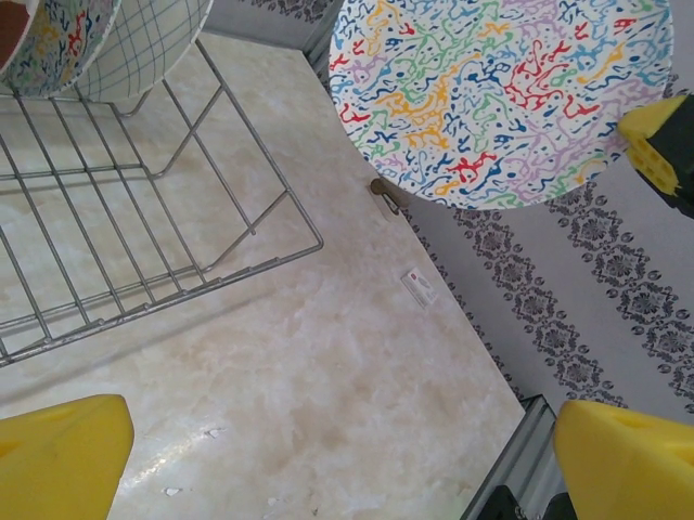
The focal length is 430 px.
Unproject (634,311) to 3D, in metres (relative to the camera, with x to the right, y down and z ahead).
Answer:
(0.404, 0.066, 0.578)

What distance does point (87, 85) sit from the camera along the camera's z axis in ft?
1.278

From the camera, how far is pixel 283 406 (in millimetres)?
392

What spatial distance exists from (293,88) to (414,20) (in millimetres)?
368

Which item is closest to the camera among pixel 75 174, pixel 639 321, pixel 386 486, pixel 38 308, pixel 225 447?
pixel 38 308

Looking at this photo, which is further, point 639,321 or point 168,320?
point 639,321

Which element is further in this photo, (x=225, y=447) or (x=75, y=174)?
(x=75, y=174)

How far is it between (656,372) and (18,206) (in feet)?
2.476

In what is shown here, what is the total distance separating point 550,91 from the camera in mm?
321

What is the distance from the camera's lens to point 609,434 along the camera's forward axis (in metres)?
0.077

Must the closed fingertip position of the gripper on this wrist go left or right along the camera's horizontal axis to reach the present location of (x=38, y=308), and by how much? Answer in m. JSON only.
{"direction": "left", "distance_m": 0.211}

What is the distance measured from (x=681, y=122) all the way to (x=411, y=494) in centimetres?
39.1

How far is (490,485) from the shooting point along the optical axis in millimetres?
511

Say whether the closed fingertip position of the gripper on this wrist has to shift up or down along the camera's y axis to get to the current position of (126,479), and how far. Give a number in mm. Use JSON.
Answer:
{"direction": "down", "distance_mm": 115}

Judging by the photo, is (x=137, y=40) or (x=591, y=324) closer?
(x=137, y=40)

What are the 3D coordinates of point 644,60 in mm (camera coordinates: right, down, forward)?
(220, -147, 305)

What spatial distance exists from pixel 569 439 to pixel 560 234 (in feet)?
1.966

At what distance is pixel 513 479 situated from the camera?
0.543 metres

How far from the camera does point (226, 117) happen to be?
536mm

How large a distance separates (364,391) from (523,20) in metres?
0.372

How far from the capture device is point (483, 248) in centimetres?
69.5

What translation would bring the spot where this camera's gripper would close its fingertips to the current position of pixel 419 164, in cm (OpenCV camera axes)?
(6.1, -11.2, 23.8)

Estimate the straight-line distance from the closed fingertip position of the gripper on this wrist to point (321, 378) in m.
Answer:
0.351

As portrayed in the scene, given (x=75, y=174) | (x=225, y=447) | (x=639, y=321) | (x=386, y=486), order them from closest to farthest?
(x=225, y=447) < (x=75, y=174) < (x=386, y=486) < (x=639, y=321)

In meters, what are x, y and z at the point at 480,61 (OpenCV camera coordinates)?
(0.110, -0.158, 0.331)

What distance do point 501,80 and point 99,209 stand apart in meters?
0.354

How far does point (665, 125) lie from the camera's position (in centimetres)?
27.0
